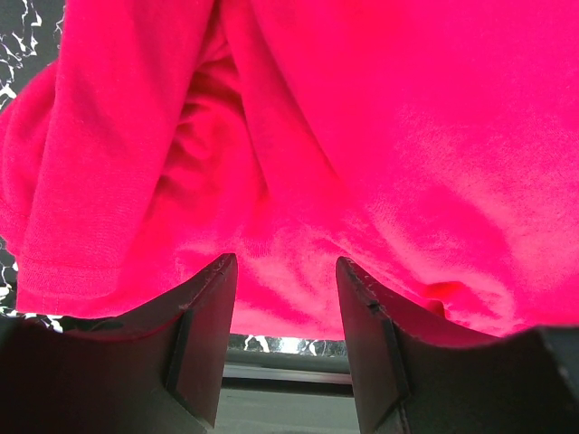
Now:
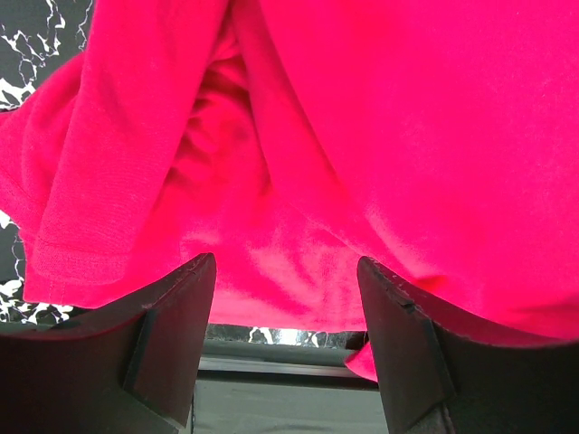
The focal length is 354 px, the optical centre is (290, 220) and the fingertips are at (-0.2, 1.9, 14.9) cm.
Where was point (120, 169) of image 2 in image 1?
[105, 182]
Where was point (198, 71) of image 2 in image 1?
[185, 75]
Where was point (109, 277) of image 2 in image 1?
[100, 291]
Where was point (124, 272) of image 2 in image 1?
[116, 285]
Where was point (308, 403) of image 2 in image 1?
[306, 409]
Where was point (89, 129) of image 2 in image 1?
[67, 142]
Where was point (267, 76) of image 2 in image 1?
[260, 78]
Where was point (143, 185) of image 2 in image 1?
[131, 197]
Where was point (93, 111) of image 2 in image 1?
[71, 123]
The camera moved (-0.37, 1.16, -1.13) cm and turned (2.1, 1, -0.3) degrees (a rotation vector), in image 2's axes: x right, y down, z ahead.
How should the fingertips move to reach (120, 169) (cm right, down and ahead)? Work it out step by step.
Same point in image 1: (105, 182)
Lens distortion: small
Without the rotation = (105, 182) rotated by (-2.1, -1, 0.3) degrees = (98, 194)
Shift in y = 194 - 169 = 25 px
Pixels from centre = 194 - 220 = -26 px
Depth = (focal length * move down - pixels from centre * move ahead) / shift = (354 * 1.16 - (-26) * (-1.13)) / 25 = (410.64 - 29.38) / 25 = 381.26 / 25 = 15.3 cm
Right of the camera = (x - centre x) * depth / focal length = (120 - 290) * 15.3 / 354 = -7.3 cm
Down from the camera = (y - centre y) * depth / focal length = (169 - 220) * 15.3 / 354 = -2.2 cm
From the fingertips = (right, down, depth) - fingertips = (-7.3, -2.2, 15.3) - (-0.2, 1.9, 14.9) = (-7.1, -4.1, 0.4) cm
Between the fingers? no
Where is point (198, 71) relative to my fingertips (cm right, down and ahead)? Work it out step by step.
Same point in image 1: (185, 75)
Lens distortion: small
Without the rotation = (185, 75) rotated by (-2.1, -1, 0.3) degrees = (181, 89)
Shift in y = 89 - 71 = 18 px
Pixels from centre = 89 - 220 = -131 px
Depth = (focal length * move down - pixels from centre * move ahead) / shift = (354 * 1.16 - (-131) * (-1.13)) / 18 = (410.64 - 148.03) / 18 = 262.61 / 18 = 14.6 cm
Right of the camera = (x - centre x) * depth / focal length = (198 - 290) * 14.6 / 354 = -3.8 cm
Down from the camera = (y - centre y) * depth / focal length = (71 - 220) * 14.6 / 354 = -6.1 cm
From the fingertips = (right, down, depth) - fingertips = (-3.8, -6.1, 14.6) - (-0.2, 1.9, 14.9) = (-3.6, -8.0, -0.3) cm
Between the fingers? no
